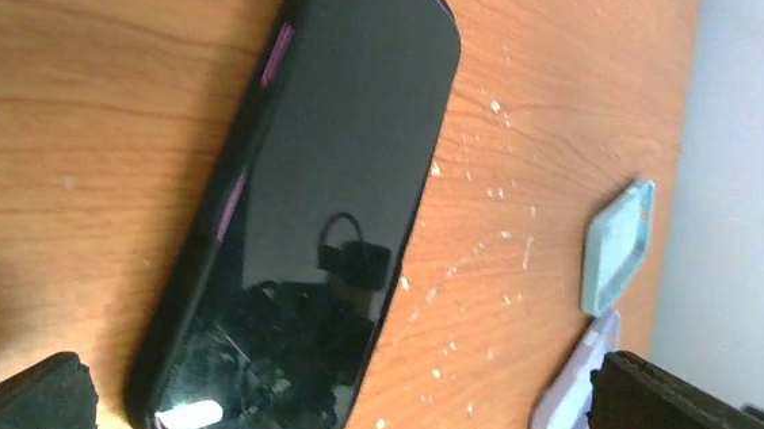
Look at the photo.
(1) Gripper aimed at the phone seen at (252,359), within 5.1cm? Reply YES or NO.
Solution: YES.
(2) Is the black case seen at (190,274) further left than the gripper is? Reply YES or NO.
Solution: YES.
(3) Along the line the hand is pointing, how far ahead of the fingertips does the phone lie? Round it.
Solution: 3cm.
(4) Moving forward 1.2cm along where it's aimed, does the hand stay short of the black case? Reply YES or NO.
Solution: YES.
